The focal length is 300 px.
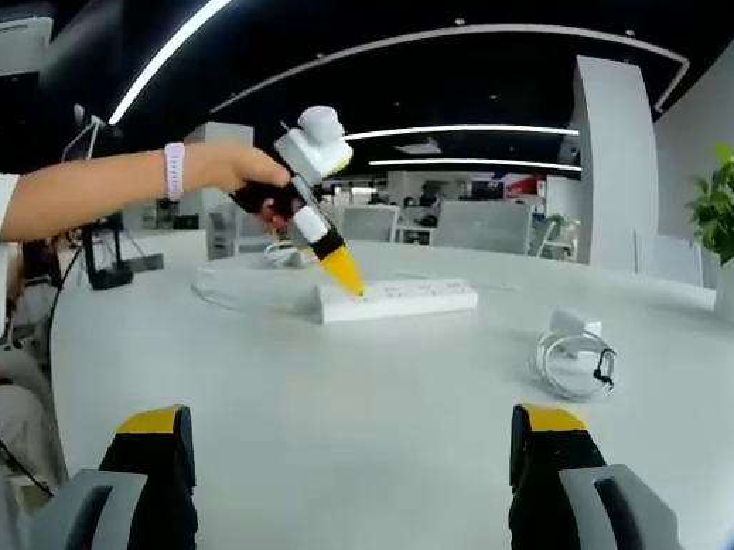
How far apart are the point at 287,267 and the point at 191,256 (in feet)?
5.76

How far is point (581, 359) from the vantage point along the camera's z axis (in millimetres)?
220

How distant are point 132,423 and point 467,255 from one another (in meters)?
0.90

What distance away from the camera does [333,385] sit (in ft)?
0.65

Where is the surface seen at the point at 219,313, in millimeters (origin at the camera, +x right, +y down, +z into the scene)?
(-178, 46, 330)

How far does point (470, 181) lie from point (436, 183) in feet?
1.87

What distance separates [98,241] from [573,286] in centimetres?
229.3

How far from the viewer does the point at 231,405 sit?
6.50 inches

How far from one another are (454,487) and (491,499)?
0.02 metres

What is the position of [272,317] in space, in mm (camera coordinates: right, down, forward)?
(-108, 48, 327)

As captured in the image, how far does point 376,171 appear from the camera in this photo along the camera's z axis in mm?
4799

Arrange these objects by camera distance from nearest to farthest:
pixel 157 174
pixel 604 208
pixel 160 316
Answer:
pixel 157 174, pixel 160 316, pixel 604 208

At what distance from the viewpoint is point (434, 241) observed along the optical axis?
1406mm

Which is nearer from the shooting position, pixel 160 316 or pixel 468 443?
pixel 468 443

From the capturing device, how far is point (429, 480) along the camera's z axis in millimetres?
115

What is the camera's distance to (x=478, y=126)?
3831 mm

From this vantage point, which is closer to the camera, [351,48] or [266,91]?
[351,48]

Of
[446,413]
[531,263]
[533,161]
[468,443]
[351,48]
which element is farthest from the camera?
[533,161]

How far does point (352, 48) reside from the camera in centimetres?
234.8

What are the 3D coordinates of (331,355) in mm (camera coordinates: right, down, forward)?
(-30, 68, 245)

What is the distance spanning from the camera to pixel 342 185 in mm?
4756

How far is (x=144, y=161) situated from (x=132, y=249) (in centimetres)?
197.0
